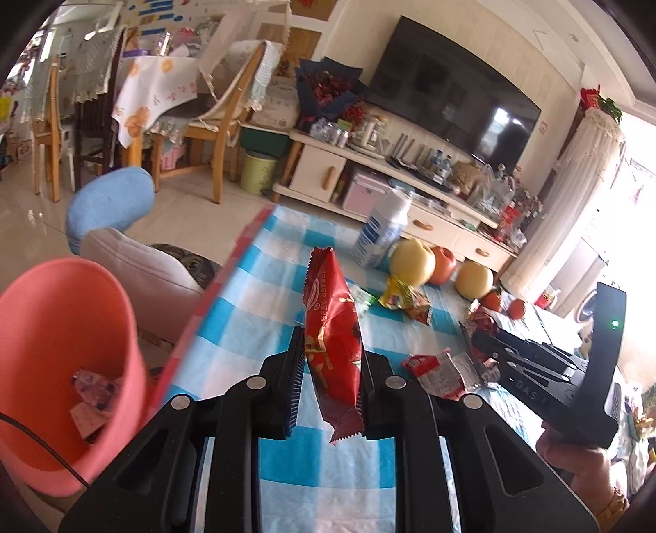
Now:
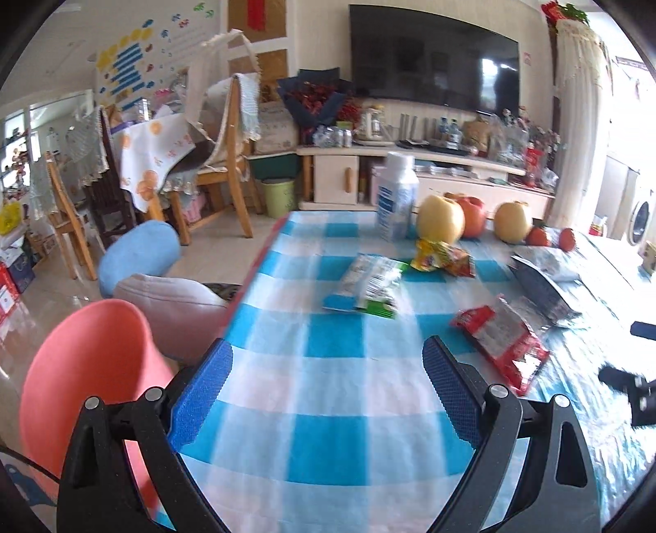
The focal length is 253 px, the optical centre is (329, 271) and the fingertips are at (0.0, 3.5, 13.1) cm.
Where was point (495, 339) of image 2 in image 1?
[434, 386]
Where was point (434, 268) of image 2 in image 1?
[397, 308]
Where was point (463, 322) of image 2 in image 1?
[412, 365]
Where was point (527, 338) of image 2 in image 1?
[460, 391]
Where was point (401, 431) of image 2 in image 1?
[348, 446]
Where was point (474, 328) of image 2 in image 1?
[420, 372]
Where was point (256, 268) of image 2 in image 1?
[235, 260]
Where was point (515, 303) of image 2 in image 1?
[457, 357]
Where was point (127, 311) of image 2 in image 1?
[107, 282]
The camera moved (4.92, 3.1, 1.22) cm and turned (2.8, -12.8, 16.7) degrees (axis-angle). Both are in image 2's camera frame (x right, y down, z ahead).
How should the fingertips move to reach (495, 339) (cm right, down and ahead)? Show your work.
Same point in image 1: (434, 386)
Lens distortion: too large to triangulate
Estimated depth ~ 20.2 cm
Right of the camera ~ 16.3 cm
Down from the camera ~ 6.7 cm
From the fingertips = (right, down, depth) - fingertips = (16.3, 6.7, 20.2) - (0.0, 3.5, 13.1) = (16.3, 3.2, 7.1) cm
Between the fingers? no
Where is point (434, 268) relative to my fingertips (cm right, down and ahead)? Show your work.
Same point in image 1: (397, 308)
Lens distortion: too large to triangulate
Estimated depth ~ 30.3 cm
Right of the camera ~ 13.4 cm
Down from the camera ~ -0.4 cm
From the fingertips = (right, down, depth) - fingertips = (13.4, -0.4, 30.3) - (0.0, 3.5, 13.1) = (13.4, -3.9, 17.2) cm
Between the fingers? no
